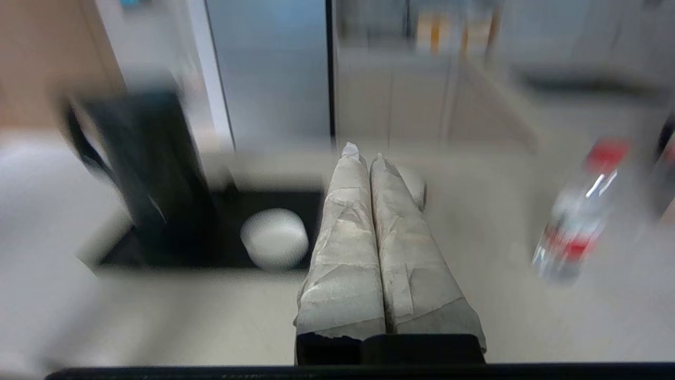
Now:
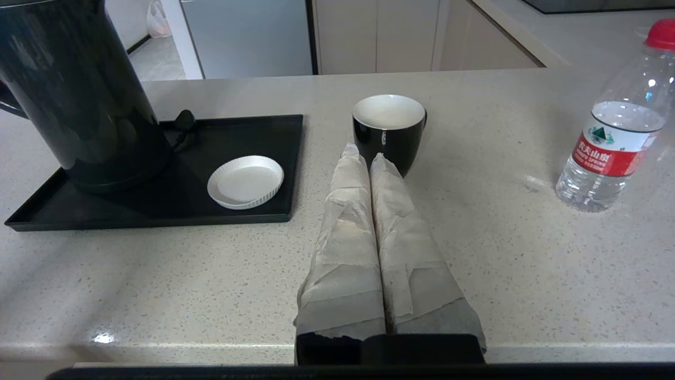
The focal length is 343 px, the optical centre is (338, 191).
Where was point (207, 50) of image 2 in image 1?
[235, 103]
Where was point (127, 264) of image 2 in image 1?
[176, 302]
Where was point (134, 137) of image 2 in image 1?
[187, 195]
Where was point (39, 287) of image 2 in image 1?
[107, 316]
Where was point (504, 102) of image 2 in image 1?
[496, 177]
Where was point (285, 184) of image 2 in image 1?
[307, 243]
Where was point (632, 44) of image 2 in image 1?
[612, 129]
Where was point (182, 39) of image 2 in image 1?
[214, 92]
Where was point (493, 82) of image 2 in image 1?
[488, 158]
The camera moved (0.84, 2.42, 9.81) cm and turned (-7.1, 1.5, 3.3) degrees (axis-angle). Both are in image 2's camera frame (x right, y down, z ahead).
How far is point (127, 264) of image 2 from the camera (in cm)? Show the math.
Match in image 1: (176, 302)
Lens distortion: small
Without the rotation = (176, 302) rotated by (7.1, -1.5, -3.3) degrees = (176, 267)
Disparity in x = 176 - 127 = 49 px
Pixels from centre = 176 - 338 = -162 px
Depth = (focal length × move right - pixels from centre × move ahead) / disparity = (343 × 0.84 - (-162) × 9.81) / 49 = (288.12 - (-1589.22)) / 49 = 1877.34 / 49 = 38.3 cm
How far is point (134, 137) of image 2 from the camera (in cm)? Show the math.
Match in image 1: (187, 195)
Lens distortion: small
Without the rotation = (187, 195) rotated by (7.1, -1.5, -3.3) degrees = (175, 161)
Disparity in x = 175 - 134 = 41 px
Pixels from centre = 175 - 338 = -163 px
Depth = (focal length × move right - pixels from centre × move ahead) / disparity = (343 × 0.84 - (-163) × 9.81) / 41 = (288.12 - (-1599.03)) / 41 = 1887.15 / 41 = 46.0 cm
